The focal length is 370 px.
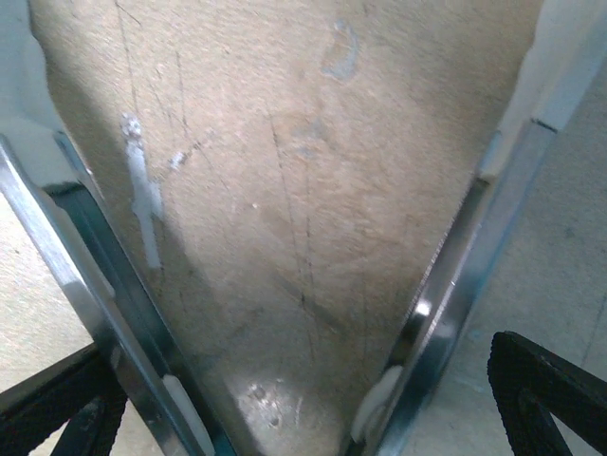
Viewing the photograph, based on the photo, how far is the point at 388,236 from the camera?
0.099 meters

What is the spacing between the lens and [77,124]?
91 millimetres

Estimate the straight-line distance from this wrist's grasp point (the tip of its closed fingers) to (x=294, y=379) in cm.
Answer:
1.2

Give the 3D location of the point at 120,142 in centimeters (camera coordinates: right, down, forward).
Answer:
(-4.6, -2.1, 9.2)

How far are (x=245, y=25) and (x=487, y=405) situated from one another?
4.80 inches

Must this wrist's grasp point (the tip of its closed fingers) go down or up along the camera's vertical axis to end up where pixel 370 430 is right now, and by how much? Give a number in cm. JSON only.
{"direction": "down", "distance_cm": 1.8}

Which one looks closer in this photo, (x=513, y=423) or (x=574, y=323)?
(x=513, y=423)

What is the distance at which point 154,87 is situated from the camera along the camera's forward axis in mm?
91

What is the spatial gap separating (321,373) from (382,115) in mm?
71

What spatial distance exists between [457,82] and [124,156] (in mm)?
87

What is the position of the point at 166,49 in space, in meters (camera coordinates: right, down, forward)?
(-0.034, -0.043, 0.090)

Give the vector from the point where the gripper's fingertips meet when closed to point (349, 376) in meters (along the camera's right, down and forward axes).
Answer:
(0.011, 0.009, 0.007)

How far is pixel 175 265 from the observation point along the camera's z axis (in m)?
0.096

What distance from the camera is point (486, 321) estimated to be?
103 millimetres

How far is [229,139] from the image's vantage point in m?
0.094

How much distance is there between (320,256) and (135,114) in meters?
0.059

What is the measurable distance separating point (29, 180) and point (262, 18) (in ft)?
0.208

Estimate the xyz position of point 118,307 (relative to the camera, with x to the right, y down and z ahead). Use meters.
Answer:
(-0.040, 0.018, 0.080)

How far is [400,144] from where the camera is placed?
9.6 centimetres

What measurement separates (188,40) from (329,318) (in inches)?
3.12

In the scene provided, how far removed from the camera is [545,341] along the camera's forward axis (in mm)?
105

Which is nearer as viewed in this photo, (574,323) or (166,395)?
(166,395)

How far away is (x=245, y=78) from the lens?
9.2cm

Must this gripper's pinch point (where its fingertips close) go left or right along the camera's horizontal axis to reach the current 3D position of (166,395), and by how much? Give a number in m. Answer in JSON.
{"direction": "left", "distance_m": 0.032}
